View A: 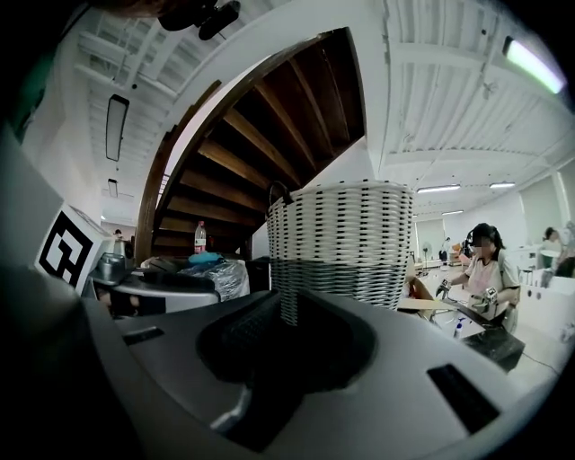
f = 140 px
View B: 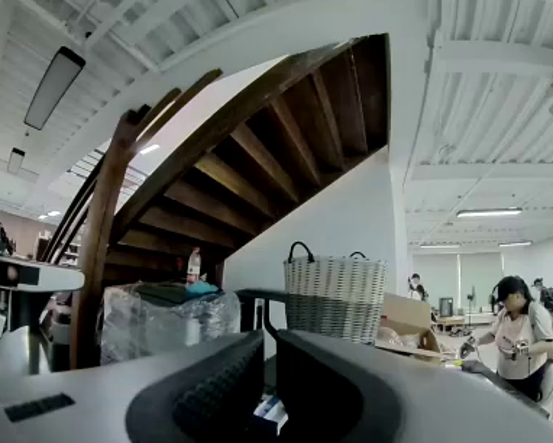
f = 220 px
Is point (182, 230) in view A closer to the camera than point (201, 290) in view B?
No

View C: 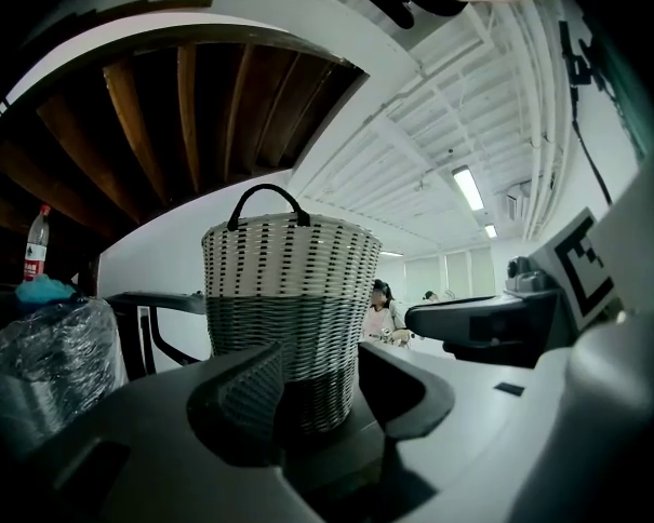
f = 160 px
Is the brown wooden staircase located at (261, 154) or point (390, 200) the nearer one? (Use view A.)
point (390, 200)

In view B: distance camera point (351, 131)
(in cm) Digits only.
177.7

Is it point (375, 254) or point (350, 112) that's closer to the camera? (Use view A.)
point (375, 254)

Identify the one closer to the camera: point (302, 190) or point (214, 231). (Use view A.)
point (302, 190)

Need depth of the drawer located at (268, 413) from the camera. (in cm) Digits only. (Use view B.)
51.3

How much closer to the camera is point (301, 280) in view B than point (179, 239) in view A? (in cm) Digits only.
61.5

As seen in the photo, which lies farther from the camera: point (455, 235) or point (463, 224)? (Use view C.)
point (455, 235)

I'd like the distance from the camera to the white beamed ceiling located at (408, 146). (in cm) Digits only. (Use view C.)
128.0

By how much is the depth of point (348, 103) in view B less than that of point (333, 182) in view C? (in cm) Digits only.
74.8

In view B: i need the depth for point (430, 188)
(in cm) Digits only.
273.0

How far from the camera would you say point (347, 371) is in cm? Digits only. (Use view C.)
31.2

